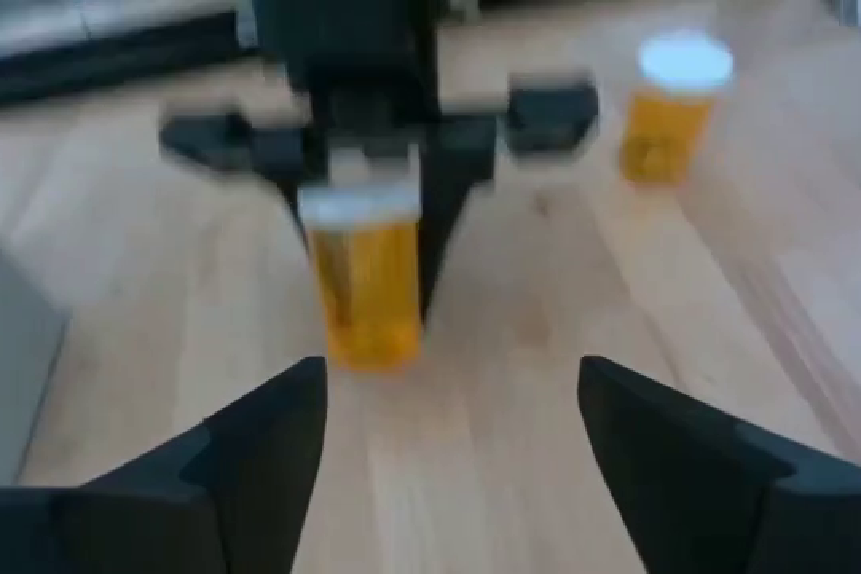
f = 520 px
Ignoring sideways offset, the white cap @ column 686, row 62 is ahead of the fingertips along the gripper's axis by 18cm.
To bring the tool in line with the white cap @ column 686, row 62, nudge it right.
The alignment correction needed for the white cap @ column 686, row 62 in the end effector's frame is 13cm to the right and 8cm up.
